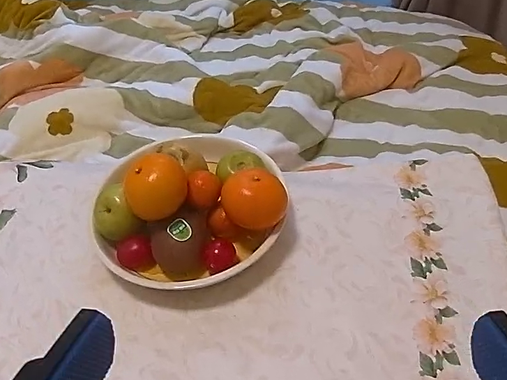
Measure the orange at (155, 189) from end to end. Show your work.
Actual size: about 5.8 cm
Endpoints: (155, 153), (155, 220)
Apparent size = 220 - 153 = 67 px
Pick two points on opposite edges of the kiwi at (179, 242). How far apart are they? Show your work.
Actual size: about 5.0 cm
Endpoints: (151, 246), (207, 240)
Apparent size = sqrt((207 - 151)^2 + (246 - 240)^2) = 56 px
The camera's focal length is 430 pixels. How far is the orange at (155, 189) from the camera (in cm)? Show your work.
Depth = focal length * actual size / apparent size = 430 * 5.8 / 67 = 37.2 cm
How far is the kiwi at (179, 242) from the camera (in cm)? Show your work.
Depth = focal length * actual size / apparent size = 430 * 5.0 / 56 = 38.4 cm
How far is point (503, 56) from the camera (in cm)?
105.8
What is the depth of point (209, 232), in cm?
38.8
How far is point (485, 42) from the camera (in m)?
1.094
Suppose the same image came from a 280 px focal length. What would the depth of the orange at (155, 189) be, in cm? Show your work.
Depth = focal length * actual size / apparent size = 280 * 5.8 / 67 = 24.2 cm
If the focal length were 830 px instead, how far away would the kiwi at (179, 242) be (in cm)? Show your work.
Depth = focal length * actual size / apparent size = 830 * 5.0 / 56 = 74.1 cm
